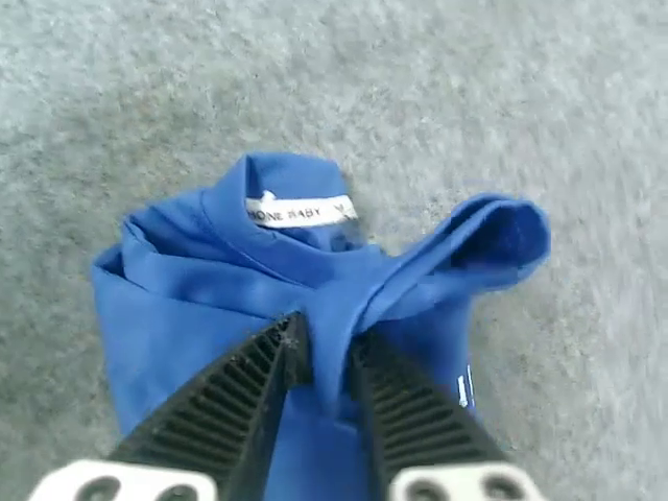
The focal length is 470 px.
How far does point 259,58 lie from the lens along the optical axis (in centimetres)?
20.4

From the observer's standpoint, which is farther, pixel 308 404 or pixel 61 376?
pixel 61 376

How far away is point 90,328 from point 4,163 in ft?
0.24

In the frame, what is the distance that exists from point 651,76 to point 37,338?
317 millimetres

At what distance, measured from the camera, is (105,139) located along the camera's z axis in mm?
191

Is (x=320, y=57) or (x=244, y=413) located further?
(x=320, y=57)

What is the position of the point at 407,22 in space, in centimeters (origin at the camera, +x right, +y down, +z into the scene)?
(2.9, -10.7, 22.0)

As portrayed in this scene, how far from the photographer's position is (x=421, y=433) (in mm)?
87

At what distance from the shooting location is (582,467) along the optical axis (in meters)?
0.23

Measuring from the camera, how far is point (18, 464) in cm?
18.0

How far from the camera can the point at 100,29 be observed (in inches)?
7.54

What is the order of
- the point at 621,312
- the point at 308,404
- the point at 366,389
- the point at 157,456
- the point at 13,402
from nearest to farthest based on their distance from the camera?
the point at 157,456, the point at 366,389, the point at 308,404, the point at 13,402, the point at 621,312

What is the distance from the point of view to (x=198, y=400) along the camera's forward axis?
9.2cm

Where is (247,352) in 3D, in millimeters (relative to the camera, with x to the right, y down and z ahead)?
(-23, 24, 111)

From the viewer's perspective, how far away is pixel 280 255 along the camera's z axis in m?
0.17

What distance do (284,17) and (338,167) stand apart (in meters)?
0.07

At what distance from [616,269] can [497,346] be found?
0.250 feet
